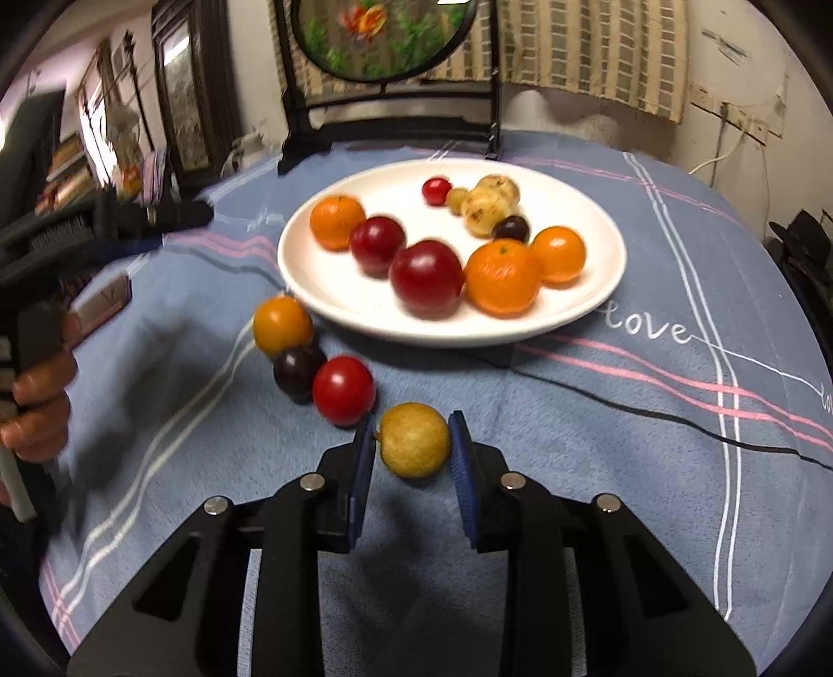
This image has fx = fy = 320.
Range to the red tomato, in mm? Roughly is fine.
136

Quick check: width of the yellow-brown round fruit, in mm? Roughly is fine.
25

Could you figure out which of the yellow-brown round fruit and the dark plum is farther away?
dark plum

